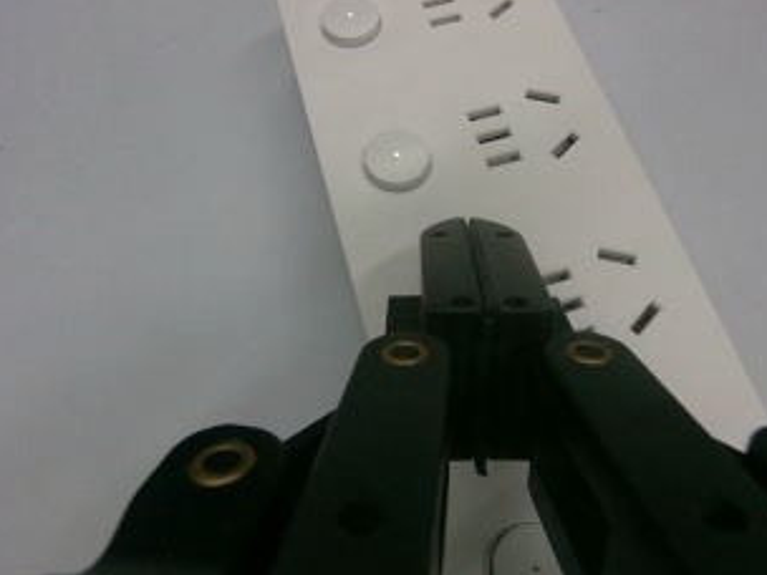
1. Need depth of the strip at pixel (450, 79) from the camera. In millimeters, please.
Depth: 130mm.
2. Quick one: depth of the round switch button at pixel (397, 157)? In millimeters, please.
Looks like 121mm.
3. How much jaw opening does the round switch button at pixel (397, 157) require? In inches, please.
I'd put it at 0.6in.
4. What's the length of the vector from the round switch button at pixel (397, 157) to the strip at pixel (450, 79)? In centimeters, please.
roughly 2.6cm
